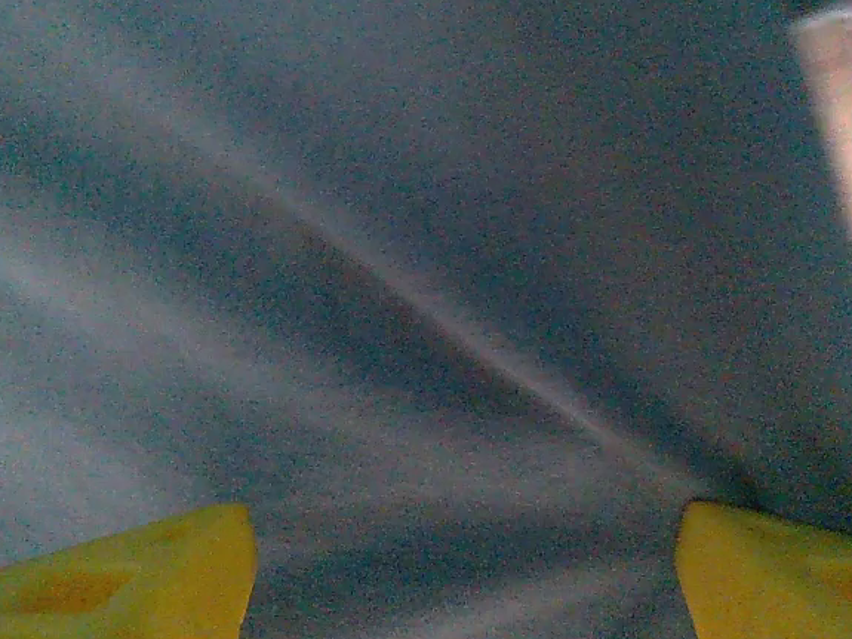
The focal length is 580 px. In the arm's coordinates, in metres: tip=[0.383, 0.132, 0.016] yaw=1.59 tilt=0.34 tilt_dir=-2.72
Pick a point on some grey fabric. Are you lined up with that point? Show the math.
Grey fabric: pixel (437, 374)
Going straight down, the gripper lands at: (468, 530)
Error right in the image: about -0.005 m
Error up in the image: about 0.025 m
Image right, in the arm's axes = (cos(yaw), sin(yaw)) = (cos(1.59), sin(1.59)) = (-0.019, 1.000)
Image up, in the arm's axes = (-sin(yaw), cos(yaw)) = (-1.000, -0.019)
Move = error right * image right + error up * image up = -0.005 * (-0.019, 1.000) + 0.025 * (-1.000, -0.019) = (-0.025, -0.005) m
Goal = tip + move = (0.383, 0.132) + (-0.025, -0.005) = (0.358, 0.127) m
Length of the move = sqrt((-0.025)^2 + (-0.005)^2) = 0.025 m
Lined up (within 0.02 m)? 0.025 >= 0.02, so no
